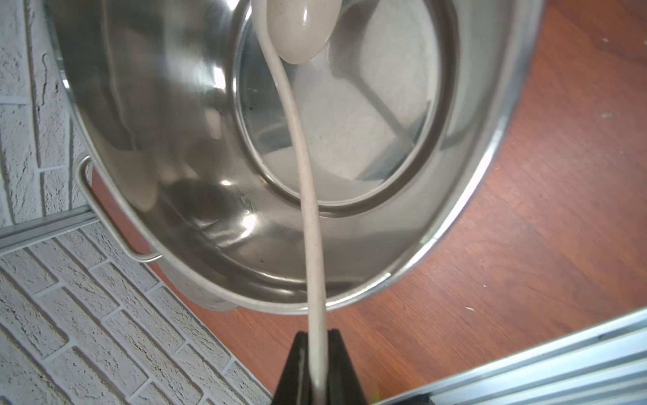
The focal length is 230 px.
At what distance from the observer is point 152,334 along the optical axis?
51.7 centimetres

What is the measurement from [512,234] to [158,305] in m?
0.70

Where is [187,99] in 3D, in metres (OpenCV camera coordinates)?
(-0.122, -0.095, 0.211)

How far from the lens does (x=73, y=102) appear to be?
0.16m

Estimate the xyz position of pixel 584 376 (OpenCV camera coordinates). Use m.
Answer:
(0.292, 0.172, 0.248)

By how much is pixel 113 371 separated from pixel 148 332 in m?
0.08

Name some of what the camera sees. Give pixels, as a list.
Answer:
- pot (224, 182)
- cream spoon (304, 175)

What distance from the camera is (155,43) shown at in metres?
0.18

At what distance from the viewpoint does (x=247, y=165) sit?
0.27 meters

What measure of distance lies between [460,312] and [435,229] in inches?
9.93

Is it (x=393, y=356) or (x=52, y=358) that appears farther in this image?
(x=52, y=358)

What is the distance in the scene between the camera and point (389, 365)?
1.153 feet

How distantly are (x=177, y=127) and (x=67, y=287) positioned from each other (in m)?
0.54

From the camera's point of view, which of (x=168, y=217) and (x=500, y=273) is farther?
(x=500, y=273)

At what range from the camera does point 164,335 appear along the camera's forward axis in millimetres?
528

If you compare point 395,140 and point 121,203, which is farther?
point 395,140

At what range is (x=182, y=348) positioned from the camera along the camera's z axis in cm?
53.3

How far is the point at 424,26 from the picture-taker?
19.5cm
